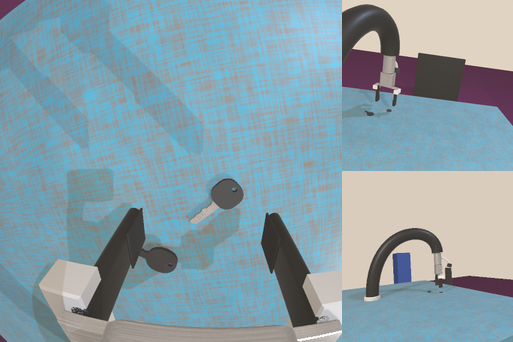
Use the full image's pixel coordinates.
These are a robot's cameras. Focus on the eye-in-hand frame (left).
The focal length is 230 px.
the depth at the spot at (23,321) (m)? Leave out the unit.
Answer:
0.309
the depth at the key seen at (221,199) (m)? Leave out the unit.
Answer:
0.163
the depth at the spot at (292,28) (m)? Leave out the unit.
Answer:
0.119
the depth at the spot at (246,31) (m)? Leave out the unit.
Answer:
0.126
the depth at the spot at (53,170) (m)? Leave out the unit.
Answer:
0.184
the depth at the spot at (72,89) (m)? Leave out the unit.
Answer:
0.159
